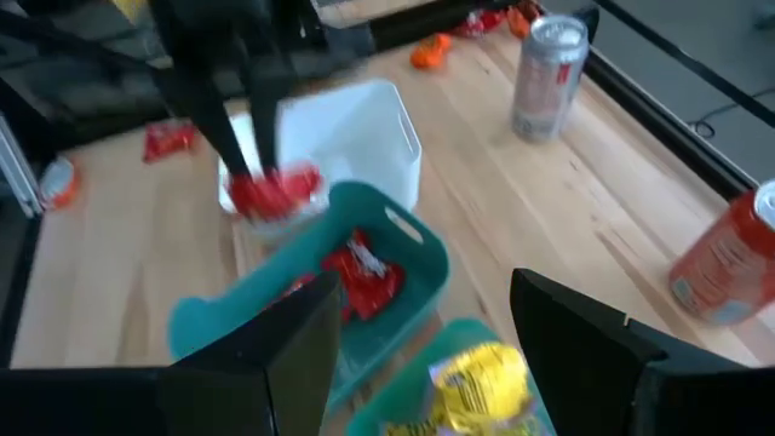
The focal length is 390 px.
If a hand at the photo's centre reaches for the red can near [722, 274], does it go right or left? right
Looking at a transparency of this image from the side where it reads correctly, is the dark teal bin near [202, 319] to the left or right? left
